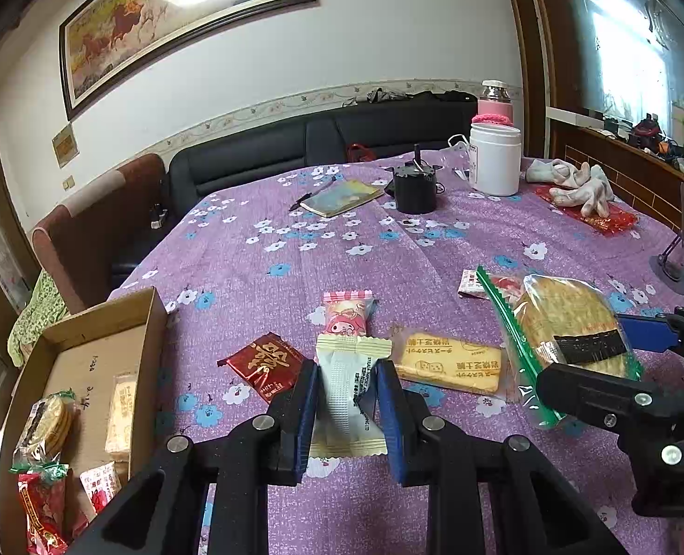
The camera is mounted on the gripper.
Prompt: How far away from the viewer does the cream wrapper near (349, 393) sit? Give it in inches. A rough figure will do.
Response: Looks like 4 inches.

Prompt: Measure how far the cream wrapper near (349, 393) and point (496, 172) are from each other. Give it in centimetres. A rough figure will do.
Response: Roughly 40 centimetres.

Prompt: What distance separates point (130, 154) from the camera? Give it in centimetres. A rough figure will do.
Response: Roughly 140 centimetres.

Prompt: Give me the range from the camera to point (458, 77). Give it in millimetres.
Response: About 1272 millimetres from the camera.

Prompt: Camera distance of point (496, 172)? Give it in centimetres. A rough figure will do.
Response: Close to 36 centimetres.

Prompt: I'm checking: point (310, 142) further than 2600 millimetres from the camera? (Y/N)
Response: N.

